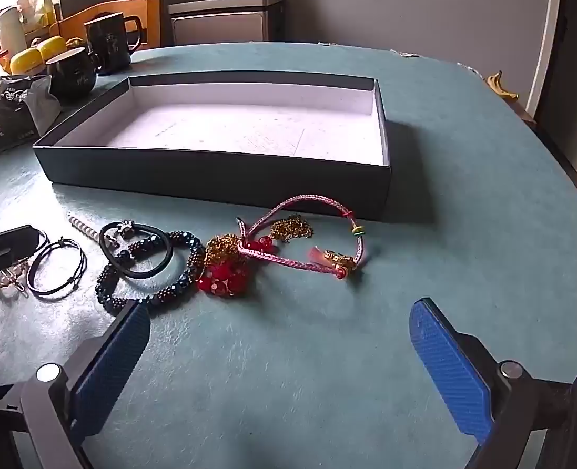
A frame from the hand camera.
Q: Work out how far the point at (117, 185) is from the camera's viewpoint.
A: 9.0in
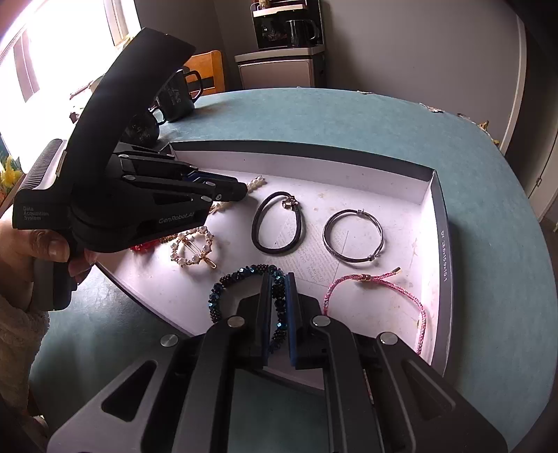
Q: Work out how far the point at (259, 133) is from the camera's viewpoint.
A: 11.5in
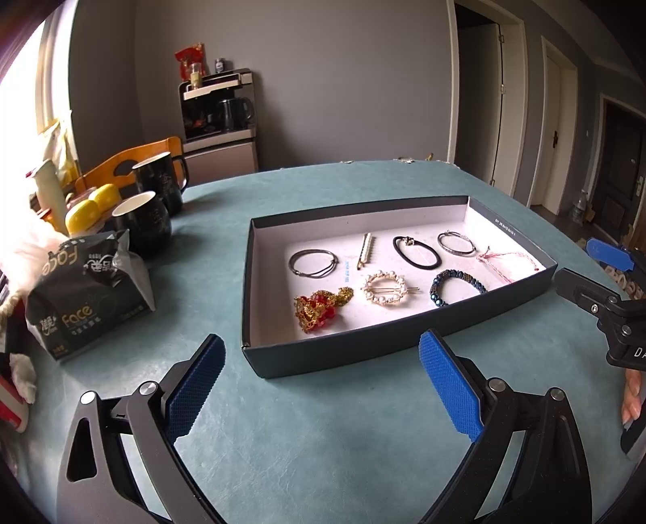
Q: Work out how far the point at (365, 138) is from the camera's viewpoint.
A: 53.8in
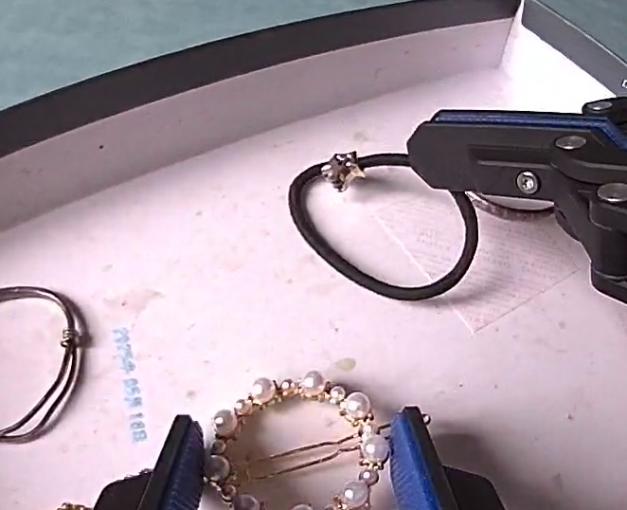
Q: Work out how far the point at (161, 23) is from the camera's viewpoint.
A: 9.8in
